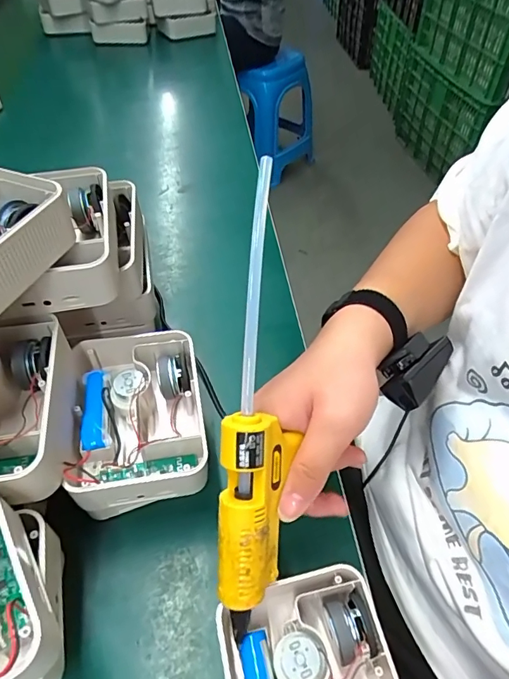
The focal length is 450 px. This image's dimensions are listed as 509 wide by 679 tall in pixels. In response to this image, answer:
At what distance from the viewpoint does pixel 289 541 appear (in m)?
0.315

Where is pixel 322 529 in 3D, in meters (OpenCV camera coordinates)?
(0.048, 0.133, 0.319)

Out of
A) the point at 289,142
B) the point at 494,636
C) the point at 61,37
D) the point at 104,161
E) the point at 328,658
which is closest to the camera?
the point at 328,658

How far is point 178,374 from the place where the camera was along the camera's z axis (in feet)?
1.179

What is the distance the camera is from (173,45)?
1091mm

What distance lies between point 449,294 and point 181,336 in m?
0.255

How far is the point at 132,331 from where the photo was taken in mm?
447

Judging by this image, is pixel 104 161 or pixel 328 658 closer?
pixel 328 658

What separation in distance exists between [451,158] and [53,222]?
6.516ft

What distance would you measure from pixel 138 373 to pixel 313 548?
0.181 metres

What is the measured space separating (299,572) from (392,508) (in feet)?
0.540

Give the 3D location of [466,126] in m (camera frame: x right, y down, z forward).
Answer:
(0.829, -0.829, 1.775)

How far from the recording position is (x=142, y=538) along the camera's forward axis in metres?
0.355

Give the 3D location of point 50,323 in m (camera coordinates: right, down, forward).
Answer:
(-0.145, -0.012, 0.325)

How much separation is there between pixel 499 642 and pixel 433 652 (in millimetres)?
85

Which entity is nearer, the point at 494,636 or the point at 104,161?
the point at 494,636

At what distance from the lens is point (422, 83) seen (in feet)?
6.509

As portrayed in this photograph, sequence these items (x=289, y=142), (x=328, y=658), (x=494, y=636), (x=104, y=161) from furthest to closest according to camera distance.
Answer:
(x=289, y=142) → (x=104, y=161) → (x=494, y=636) → (x=328, y=658)

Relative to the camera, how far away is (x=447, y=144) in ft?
6.229

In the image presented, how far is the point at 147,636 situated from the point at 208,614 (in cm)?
4.3

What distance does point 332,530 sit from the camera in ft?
1.043

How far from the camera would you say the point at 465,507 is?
0.362 meters

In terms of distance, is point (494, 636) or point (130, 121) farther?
point (130, 121)
